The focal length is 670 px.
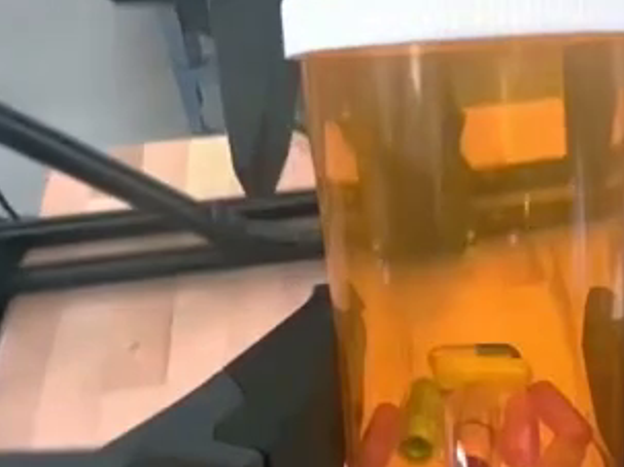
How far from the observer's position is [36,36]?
2.437 m

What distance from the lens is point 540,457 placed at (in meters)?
0.079

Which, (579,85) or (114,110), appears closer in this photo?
(579,85)

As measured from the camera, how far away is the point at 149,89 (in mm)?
2147

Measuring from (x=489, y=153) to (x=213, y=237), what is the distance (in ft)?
1.700

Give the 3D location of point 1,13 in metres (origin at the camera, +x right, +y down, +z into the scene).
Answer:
(-1.107, -0.796, 2.563)

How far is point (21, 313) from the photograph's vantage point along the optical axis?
1.970 feet

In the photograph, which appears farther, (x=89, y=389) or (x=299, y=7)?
(x=89, y=389)

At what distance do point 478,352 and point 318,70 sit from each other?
0.127 ft

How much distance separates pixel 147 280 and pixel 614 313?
559mm

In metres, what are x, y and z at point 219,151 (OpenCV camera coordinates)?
(-0.094, -0.086, 0.718)

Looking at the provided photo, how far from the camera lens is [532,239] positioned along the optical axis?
0.074 metres

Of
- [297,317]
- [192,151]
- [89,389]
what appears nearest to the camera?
[297,317]

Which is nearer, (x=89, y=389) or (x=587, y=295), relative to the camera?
(x=587, y=295)

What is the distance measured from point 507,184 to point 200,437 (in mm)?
41

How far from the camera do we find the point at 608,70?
0.071 meters

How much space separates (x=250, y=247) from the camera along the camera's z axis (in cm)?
59.1

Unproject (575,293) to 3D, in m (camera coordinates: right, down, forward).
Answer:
(0.031, 0.007, 0.077)

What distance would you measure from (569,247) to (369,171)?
0.082 ft

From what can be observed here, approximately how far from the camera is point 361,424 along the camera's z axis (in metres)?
0.088

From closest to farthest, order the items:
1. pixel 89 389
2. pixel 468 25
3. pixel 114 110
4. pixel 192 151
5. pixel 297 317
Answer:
pixel 468 25 < pixel 297 317 < pixel 89 389 < pixel 192 151 < pixel 114 110

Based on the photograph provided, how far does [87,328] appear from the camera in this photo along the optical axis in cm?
58.1

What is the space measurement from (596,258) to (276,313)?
50.0cm
